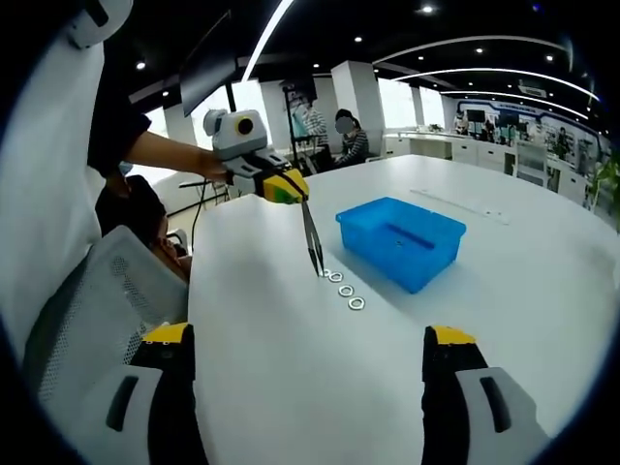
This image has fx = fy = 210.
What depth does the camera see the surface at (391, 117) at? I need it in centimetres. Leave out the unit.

430.6

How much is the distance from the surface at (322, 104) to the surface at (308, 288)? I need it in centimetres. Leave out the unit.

487.9

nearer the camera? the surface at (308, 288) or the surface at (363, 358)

surface at (363, 358)

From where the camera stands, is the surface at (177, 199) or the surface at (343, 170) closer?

surface at (343, 170)

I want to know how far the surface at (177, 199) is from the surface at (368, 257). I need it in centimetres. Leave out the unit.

455.9

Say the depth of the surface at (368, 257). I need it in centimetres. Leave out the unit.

27.5

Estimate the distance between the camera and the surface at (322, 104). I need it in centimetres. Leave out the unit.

399.9

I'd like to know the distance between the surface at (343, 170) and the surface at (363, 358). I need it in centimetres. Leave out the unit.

82.2

